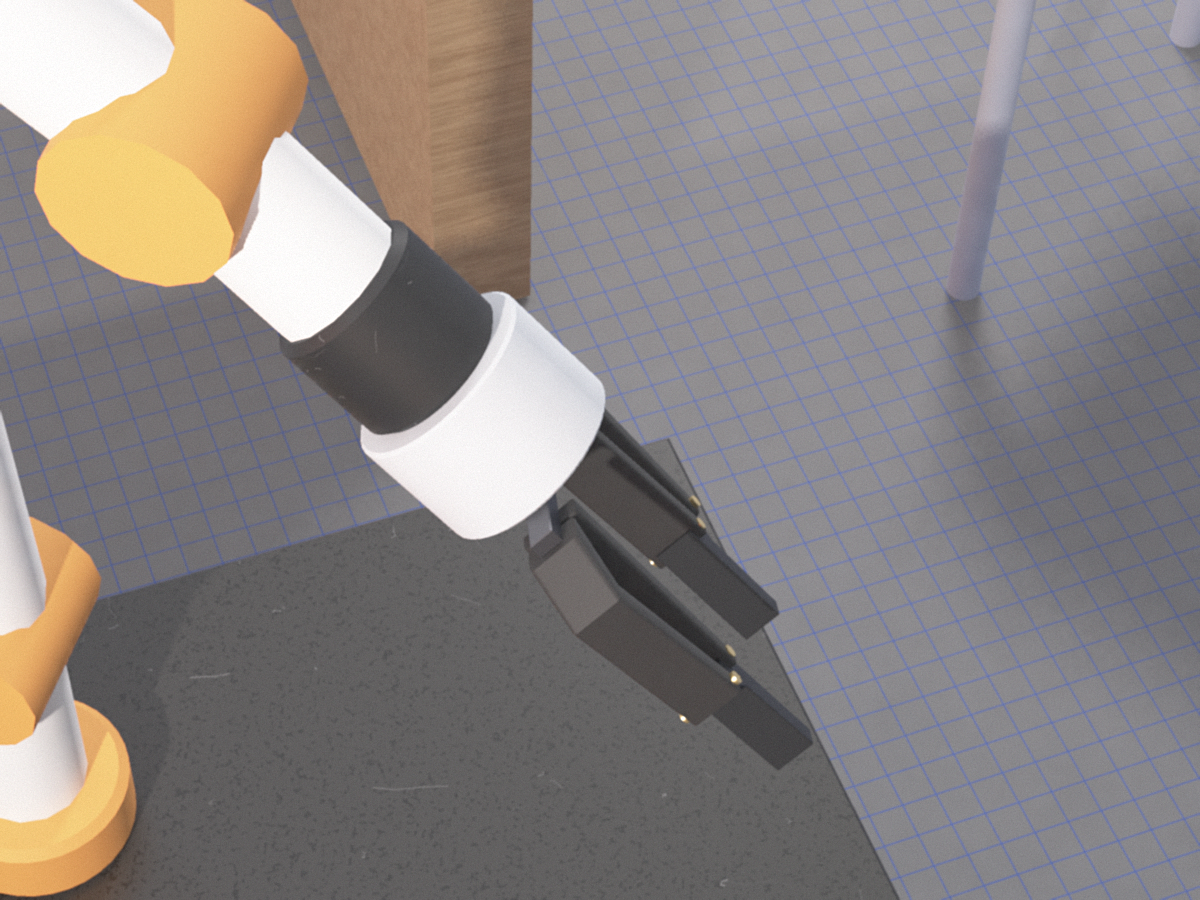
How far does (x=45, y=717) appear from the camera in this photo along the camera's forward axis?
1.119 meters

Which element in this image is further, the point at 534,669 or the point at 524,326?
the point at 534,669

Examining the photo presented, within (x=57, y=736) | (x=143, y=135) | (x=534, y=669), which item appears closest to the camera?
(x=143, y=135)

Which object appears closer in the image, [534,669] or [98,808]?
[98,808]

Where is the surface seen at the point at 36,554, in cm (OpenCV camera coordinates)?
(-21.2, 3.9, 106.7)

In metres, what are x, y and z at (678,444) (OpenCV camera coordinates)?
(0.062, -0.004, 2.251)

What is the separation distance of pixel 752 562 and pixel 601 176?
422 mm

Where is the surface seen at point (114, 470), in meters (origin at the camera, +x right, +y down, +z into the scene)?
(-0.380, 0.016, 2.221)

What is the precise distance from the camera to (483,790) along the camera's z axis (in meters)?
1.222

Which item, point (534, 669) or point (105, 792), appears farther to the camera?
point (534, 669)

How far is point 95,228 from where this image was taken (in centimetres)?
85.1

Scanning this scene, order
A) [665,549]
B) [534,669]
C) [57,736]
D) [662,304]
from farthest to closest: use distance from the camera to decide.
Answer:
[662,304], [534,669], [57,736], [665,549]

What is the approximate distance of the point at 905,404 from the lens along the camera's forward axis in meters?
2.282

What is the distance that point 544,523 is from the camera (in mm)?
890

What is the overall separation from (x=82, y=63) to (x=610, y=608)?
229mm

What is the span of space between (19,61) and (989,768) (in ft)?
4.520

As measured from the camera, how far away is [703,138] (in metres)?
2.462

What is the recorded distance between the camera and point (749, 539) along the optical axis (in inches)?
86.41

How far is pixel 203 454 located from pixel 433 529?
95.5 centimetres

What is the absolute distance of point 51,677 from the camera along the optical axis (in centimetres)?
108.3

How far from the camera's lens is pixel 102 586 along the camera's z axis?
7.061 ft

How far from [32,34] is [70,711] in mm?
400

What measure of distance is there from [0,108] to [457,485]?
1.668m
